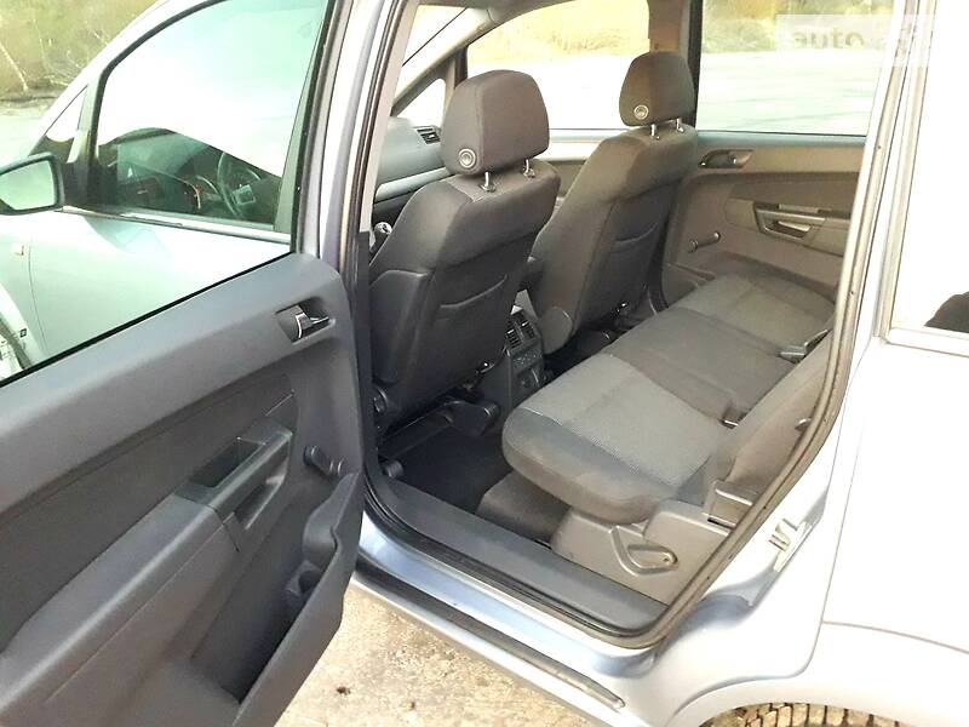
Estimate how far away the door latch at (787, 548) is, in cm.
104.6
